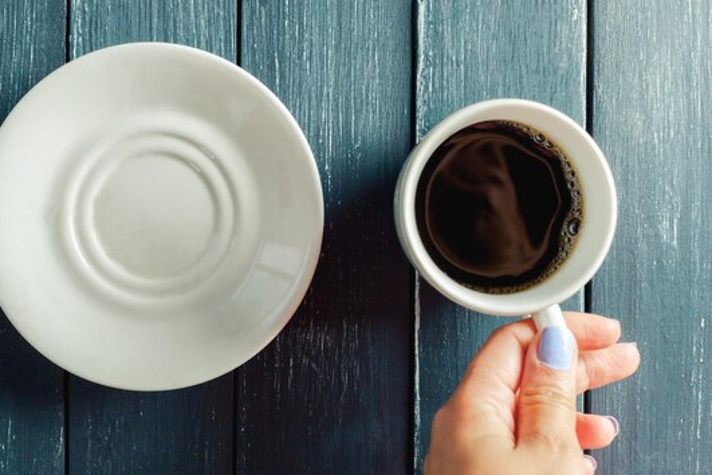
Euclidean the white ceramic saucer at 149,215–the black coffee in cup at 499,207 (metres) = 0.142
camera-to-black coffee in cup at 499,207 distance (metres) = 0.486
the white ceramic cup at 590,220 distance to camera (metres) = 0.470
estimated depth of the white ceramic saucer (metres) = 0.487
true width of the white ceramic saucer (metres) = 0.140
